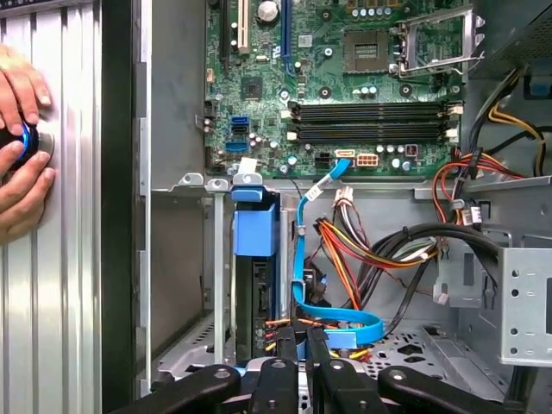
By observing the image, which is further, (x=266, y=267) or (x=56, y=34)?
(x=56, y=34)

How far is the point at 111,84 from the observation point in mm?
192

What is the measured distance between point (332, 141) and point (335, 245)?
106 millimetres

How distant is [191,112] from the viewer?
318 millimetres

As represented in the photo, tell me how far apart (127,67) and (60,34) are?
283 millimetres

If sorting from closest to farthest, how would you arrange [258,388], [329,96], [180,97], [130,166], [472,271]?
[258,388], [130,166], [472,271], [180,97], [329,96]

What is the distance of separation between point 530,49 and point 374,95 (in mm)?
121

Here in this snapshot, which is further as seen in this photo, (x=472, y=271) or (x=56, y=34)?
(x=56, y=34)

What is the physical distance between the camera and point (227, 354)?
20.8cm

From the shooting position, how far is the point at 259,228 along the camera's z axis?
19.8 centimetres

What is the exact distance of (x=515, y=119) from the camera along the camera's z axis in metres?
0.259

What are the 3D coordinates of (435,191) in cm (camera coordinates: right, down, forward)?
(14.2, -1.8, 30.3)

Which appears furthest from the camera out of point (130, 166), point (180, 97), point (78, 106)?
point (78, 106)

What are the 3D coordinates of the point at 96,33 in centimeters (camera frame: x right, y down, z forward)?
(-20.3, -20.1, 38.2)

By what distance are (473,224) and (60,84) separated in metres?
0.452

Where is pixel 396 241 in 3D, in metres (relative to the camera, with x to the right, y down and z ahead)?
(0.100, 0.025, 0.282)

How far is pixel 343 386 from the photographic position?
0.098 metres

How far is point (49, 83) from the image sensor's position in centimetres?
39.1

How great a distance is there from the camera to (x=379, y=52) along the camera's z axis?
320 millimetres

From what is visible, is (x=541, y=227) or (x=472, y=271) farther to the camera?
(x=472, y=271)

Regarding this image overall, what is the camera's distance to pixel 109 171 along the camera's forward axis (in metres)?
0.193

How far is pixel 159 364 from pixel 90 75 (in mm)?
331

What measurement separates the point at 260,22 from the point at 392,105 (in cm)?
15.4
